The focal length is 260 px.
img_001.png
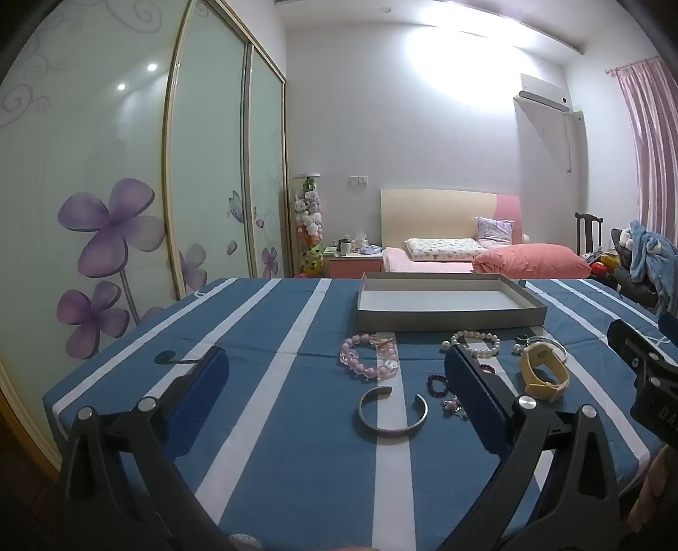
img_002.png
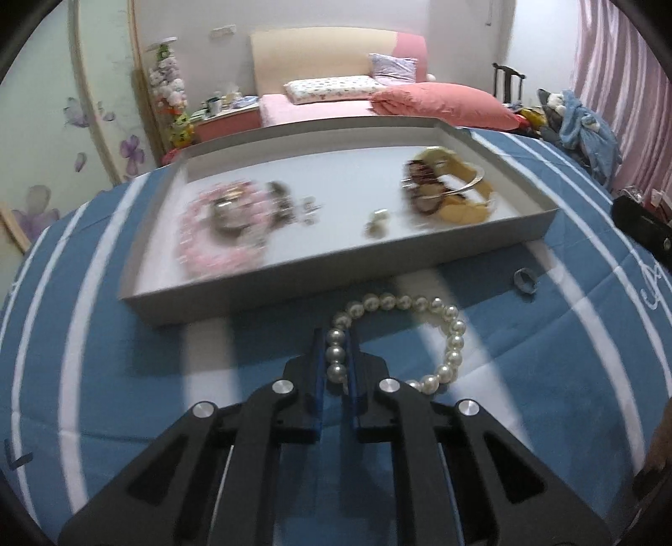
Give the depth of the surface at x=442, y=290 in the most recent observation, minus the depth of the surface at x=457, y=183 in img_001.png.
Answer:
-2.03 metres.
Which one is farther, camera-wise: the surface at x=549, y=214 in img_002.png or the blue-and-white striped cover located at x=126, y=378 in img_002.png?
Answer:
The surface at x=549, y=214 in img_002.png.
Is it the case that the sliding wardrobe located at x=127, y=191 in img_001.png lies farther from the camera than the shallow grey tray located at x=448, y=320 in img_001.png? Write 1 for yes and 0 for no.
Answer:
1
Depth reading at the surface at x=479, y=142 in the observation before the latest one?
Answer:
2.03 metres.
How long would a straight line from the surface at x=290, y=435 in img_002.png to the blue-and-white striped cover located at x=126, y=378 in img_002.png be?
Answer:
0.12 metres.
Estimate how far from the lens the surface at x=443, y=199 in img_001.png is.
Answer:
2.18 metres.
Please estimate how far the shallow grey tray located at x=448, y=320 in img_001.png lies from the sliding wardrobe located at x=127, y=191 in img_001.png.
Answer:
0.94 metres.
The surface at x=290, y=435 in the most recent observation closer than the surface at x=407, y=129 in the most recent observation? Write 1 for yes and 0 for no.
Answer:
1
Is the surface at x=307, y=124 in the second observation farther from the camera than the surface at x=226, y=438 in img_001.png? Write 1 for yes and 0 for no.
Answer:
1
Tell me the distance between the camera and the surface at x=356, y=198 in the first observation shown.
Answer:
2.33 metres.
